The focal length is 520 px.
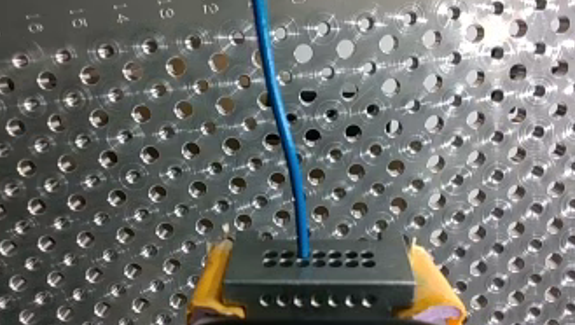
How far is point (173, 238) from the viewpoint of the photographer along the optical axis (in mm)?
272

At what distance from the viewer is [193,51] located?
0.25m

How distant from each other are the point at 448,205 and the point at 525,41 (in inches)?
3.40

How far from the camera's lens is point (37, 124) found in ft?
0.85

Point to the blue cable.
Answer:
(284, 130)

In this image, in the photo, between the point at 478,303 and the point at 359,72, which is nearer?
the point at 359,72

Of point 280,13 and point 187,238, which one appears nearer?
point 280,13

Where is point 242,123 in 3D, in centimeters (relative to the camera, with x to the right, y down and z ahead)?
(-2.2, -1.9, 25.7)

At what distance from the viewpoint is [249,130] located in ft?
0.85

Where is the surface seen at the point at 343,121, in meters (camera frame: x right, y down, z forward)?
(0.027, -0.020, 0.256)

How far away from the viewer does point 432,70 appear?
0.820 feet

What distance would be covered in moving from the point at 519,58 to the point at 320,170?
109 mm

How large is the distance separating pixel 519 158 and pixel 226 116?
14.9 centimetres

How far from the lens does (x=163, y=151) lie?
26.1cm

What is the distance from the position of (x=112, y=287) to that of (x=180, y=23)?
14.0 cm

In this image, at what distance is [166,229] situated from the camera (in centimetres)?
27.5

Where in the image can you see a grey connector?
(318, 273)

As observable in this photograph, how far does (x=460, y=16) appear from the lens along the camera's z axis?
244mm
